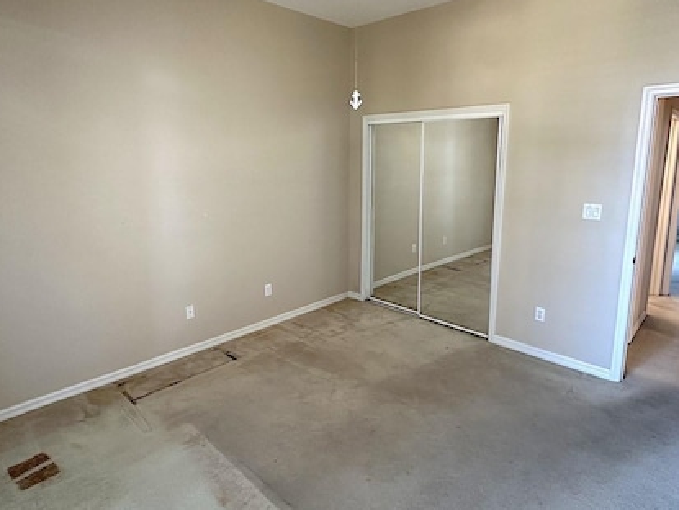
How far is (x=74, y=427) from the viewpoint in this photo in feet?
8.85

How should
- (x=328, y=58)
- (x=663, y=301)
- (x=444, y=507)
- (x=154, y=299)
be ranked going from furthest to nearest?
(x=663, y=301)
(x=328, y=58)
(x=154, y=299)
(x=444, y=507)

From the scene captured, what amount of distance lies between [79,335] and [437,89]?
356 centimetres

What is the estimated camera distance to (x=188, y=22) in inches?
122

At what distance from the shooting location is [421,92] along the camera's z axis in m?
3.96

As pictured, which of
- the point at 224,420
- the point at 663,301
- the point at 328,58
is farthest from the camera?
the point at 663,301

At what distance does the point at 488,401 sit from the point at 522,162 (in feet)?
6.16

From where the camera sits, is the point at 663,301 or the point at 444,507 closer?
the point at 444,507

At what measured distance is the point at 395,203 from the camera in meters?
4.78

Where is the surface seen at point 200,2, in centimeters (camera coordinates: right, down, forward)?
(-109, -199, 315)

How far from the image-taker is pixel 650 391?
10.3 feet

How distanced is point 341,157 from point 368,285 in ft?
4.90

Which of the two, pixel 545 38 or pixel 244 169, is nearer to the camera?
pixel 545 38

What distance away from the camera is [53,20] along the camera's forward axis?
2.50 meters

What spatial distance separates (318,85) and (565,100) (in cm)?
226

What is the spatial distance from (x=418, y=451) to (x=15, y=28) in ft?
11.3

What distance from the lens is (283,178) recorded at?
408 cm

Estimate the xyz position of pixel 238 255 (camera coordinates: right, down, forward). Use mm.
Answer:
(-927, -8, 3839)

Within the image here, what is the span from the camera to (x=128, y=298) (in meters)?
3.18

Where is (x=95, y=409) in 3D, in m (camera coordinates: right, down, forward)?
(-1.64, 1.02, 2.88)

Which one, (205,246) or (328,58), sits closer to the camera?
(205,246)

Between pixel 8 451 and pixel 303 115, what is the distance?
339cm

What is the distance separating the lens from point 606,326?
3.25 metres
